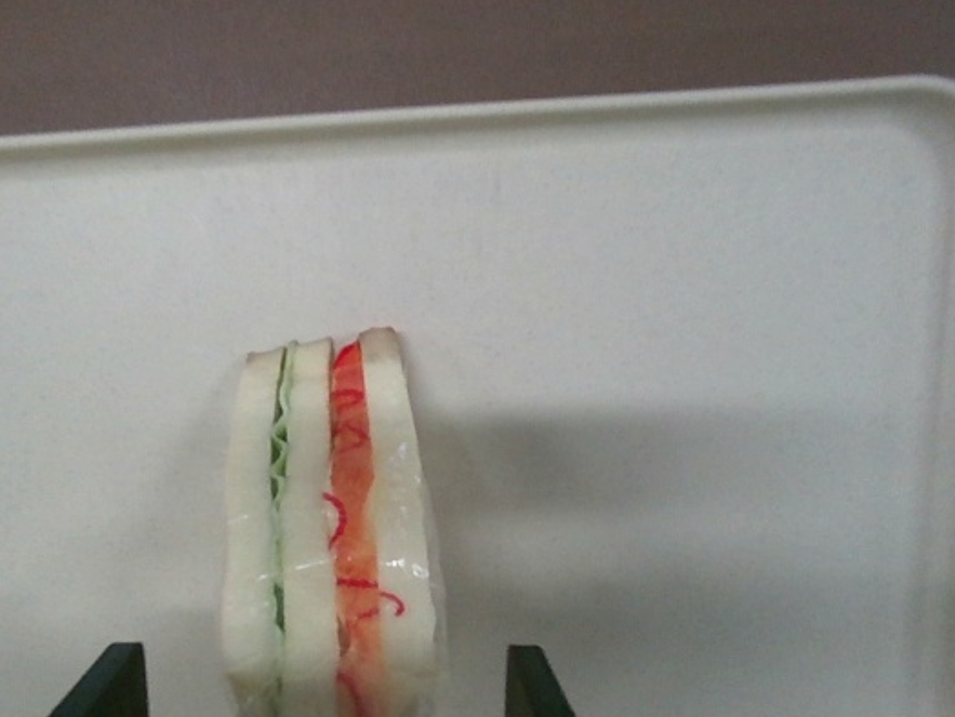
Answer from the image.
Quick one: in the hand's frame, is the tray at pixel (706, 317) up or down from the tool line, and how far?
0.079 meters up

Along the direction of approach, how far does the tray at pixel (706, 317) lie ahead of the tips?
0.067 meters

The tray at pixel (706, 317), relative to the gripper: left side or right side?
Right

